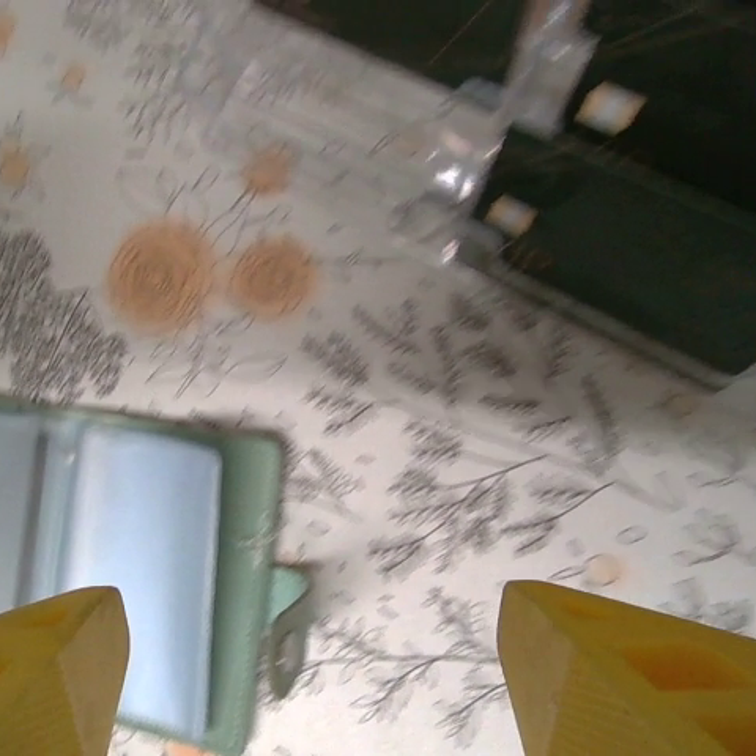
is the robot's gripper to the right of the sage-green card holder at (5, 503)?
yep
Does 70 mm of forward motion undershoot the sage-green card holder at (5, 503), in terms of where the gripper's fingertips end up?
yep
